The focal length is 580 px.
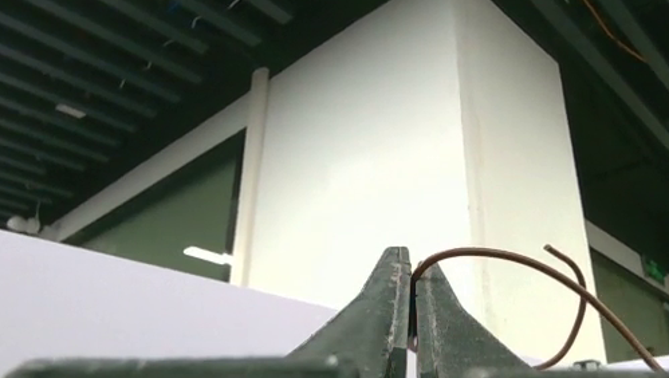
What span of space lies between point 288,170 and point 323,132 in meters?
0.15

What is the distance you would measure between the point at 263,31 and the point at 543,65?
2.622 ft

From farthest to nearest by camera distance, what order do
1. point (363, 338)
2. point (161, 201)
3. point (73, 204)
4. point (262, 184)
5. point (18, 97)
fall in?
point (73, 204) > point (161, 201) > point (18, 97) > point (262, 184) > point (363, 338)

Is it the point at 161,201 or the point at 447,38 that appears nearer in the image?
the point at 447,38

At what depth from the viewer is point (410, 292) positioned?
113 mm

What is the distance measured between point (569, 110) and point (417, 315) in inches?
77.76

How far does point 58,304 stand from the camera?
1.151 feet

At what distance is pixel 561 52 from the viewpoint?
5.307 ft

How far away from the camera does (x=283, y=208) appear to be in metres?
1.54

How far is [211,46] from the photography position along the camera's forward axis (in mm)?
1785

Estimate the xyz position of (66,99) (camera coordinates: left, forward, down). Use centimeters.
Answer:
(86.7, 203.3, -29.2)

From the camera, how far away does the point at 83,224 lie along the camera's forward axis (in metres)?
2.50

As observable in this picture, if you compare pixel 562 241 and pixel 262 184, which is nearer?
pixel 562 241

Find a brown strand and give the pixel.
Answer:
(536, 267)

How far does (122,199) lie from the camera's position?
2.31 metres

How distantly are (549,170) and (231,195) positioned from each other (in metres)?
0.97

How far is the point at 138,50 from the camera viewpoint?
177.0cm

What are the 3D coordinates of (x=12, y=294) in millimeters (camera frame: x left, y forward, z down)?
(172, 338, 57)
